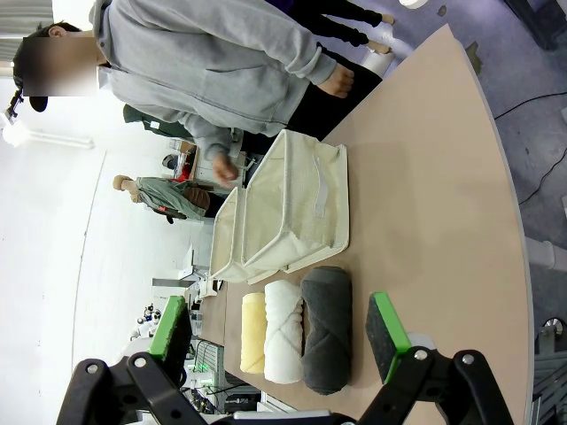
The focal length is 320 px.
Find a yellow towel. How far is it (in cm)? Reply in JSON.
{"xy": [254, 323], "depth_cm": 79.5}
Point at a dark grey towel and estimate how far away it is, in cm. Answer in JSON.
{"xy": [325, 287], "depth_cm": 50.8}
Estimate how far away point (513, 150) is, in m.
1.055
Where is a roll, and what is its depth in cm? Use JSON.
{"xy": [284, 332], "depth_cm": 61.7}
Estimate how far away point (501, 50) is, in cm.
108.2
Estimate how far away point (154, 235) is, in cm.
559.7
